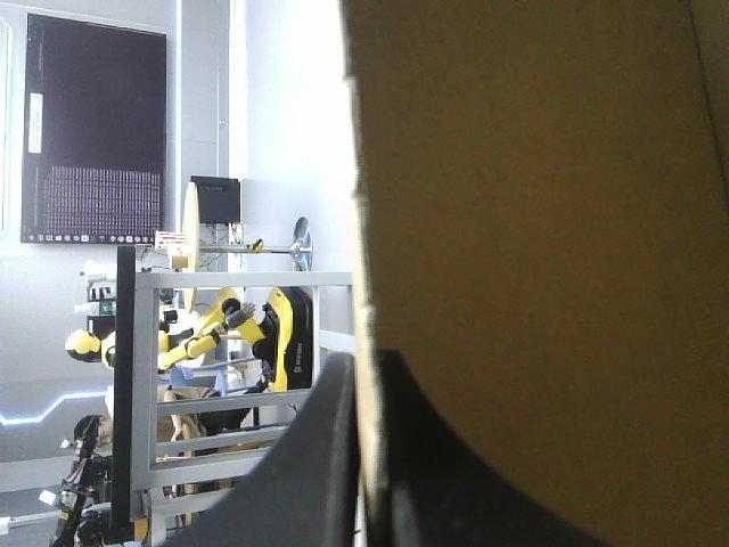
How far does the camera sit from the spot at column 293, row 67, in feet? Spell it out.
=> twelve feet
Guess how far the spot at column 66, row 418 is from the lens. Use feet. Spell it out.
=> fourteen feet
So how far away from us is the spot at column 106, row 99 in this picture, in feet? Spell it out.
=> fourteen feet
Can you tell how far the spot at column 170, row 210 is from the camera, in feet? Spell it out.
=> fifteen feet
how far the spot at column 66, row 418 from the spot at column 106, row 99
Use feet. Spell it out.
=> eight feet
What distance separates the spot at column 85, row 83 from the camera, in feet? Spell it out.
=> fourteen feet
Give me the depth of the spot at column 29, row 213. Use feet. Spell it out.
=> fourteen feet
